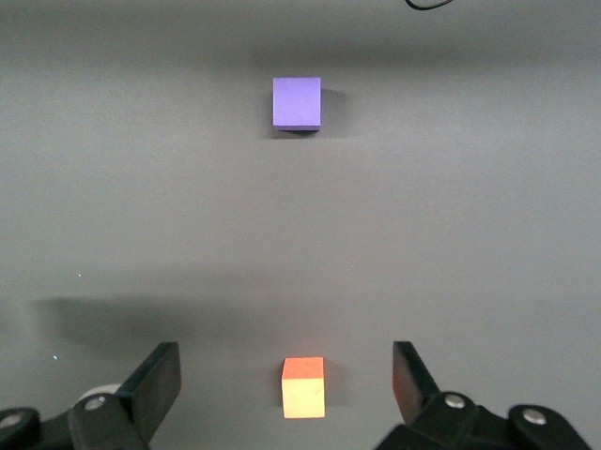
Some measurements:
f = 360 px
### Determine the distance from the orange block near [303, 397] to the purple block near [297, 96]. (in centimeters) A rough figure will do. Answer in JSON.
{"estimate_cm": 42}

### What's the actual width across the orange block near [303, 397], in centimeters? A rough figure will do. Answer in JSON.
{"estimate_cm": 6}

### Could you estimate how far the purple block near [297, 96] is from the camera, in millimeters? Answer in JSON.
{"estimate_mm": 461}

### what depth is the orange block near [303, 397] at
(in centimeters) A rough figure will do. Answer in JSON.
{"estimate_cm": 52}

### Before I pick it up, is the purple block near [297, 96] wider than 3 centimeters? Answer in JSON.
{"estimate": true}

